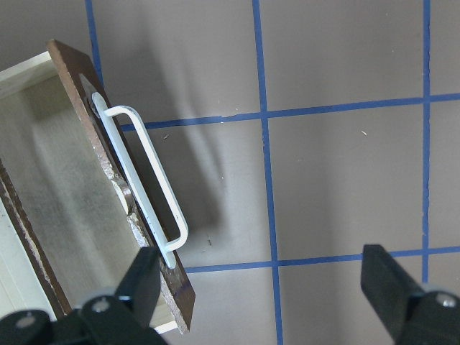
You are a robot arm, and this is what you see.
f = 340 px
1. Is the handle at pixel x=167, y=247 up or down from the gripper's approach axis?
down
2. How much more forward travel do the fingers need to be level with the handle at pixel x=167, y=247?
roughly 0.194 m
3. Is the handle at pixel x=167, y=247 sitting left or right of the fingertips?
left
